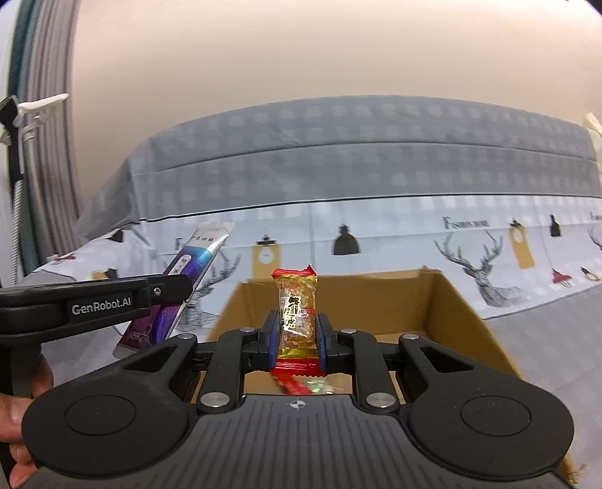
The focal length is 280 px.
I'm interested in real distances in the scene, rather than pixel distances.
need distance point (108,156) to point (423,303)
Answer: about 1084 mm
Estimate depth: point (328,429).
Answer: about 48 mm
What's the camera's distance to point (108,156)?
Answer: about 823 mm
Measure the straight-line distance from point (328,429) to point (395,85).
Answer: about 875 mm
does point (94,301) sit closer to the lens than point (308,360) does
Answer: yes
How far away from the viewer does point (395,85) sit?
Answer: about 688 mm
